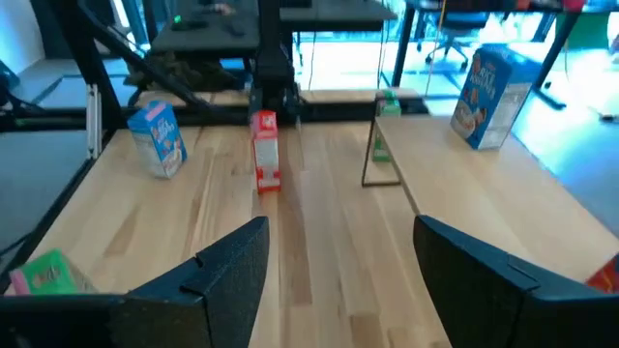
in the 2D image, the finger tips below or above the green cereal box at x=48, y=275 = above
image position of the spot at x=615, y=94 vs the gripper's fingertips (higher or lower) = higher
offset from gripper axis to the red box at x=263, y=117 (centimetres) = 9.9 left, 3.9 down
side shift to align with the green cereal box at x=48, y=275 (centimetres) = 26.8 left
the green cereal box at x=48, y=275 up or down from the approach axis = down
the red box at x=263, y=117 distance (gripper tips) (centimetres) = 44.5
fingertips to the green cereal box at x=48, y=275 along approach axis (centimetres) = 14.9
